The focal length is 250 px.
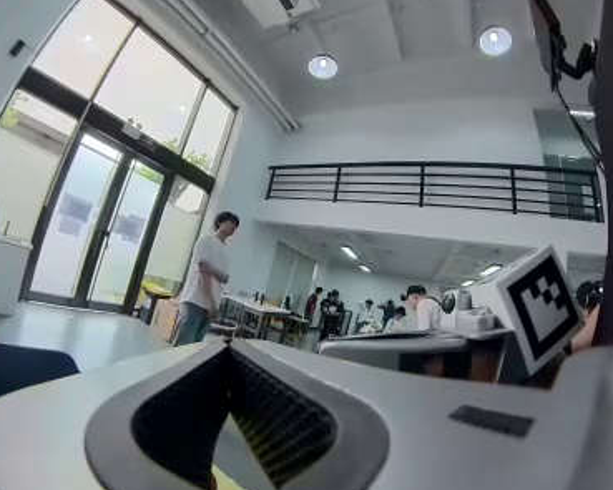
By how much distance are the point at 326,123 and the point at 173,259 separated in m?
4.316

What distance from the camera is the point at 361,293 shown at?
6.704 metres

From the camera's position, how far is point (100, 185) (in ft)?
8.293

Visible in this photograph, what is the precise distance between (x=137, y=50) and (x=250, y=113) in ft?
8.347

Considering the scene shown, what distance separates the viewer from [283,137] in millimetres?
5677

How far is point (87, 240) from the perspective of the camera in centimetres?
246.3

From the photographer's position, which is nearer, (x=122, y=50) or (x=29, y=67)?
(x=29, y=67)

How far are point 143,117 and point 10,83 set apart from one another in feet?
6.390

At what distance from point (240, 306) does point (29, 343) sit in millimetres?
2769

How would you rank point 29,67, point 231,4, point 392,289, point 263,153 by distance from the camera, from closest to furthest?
point 29,67 → point 231,4 → point 263,153 → point 392,289

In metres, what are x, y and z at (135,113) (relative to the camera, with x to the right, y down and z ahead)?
(-2.401, -1.952, 2.782)

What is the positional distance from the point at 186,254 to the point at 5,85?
3.687m

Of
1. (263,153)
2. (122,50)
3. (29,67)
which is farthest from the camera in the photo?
(263,153)

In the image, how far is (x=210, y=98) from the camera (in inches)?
161.34

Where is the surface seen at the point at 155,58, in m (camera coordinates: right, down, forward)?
(-2.232, -3.039, 2.882)

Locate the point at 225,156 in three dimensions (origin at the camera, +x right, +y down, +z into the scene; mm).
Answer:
(-1498, -1702, 4454)

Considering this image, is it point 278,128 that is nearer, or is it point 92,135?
point 92,135

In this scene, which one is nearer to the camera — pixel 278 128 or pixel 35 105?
pixel 35 105

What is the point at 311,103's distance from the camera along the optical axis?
5.625m

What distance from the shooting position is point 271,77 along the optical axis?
4893 millimetres

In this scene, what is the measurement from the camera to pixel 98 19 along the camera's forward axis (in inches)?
73.19

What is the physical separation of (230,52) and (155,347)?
4.780 metres

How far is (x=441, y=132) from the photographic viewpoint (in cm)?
449.3
